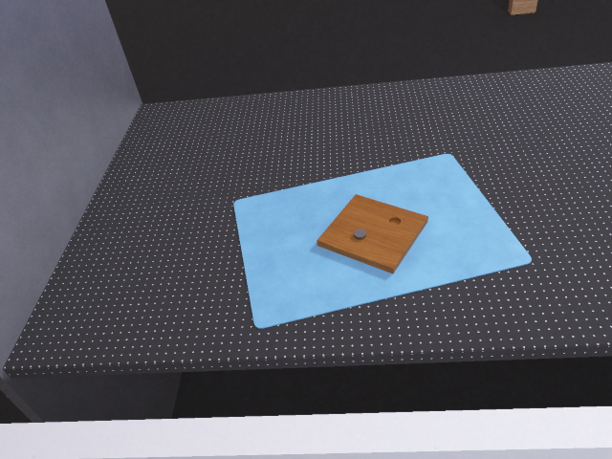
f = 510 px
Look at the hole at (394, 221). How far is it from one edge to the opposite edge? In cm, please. 2.0 cm
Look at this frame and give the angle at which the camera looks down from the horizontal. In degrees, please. 42°
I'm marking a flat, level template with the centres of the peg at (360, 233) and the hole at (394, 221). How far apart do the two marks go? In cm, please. 6.7 cm
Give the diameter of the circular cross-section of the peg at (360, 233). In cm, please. 2.1 cm
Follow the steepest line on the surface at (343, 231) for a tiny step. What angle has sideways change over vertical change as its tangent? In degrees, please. 90°
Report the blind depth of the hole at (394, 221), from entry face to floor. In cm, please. 0.6 cm
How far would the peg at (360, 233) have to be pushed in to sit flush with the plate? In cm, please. 0.6 cm
